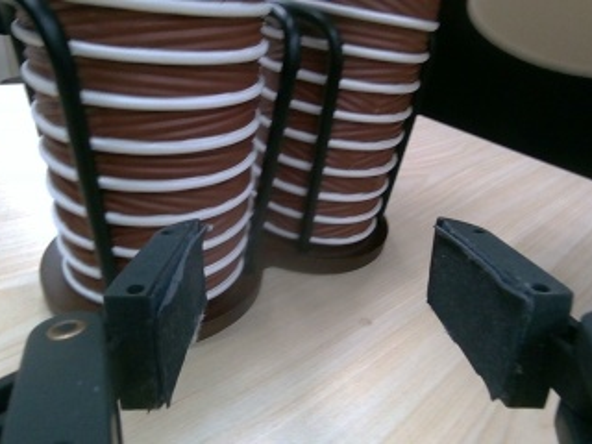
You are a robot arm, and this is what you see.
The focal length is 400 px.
is the spot at pixel [15, 86] nearer to camera compared to the spot at pixel [228, 295]
Answer: no
The spot at pixel [411, 283] or the spot at pixel [128, 102]: which one is farther away from the camera?
Answer: the spot at pixel [411, 283]
Which one is deeper in the image, the spot at pixel [271, 402] or the spot at pixel [468, 221]?
Answer: the spot at pixel [468, 221]
Can you measure the spot at pixel [572, 350] to the spot at pixel [228, 295]?
Answer: about 14.1 cm
Between the spot at pixel [128, 102] and the spot at pixel [468, 221], how far is it?
Answer: about 27.5 cm
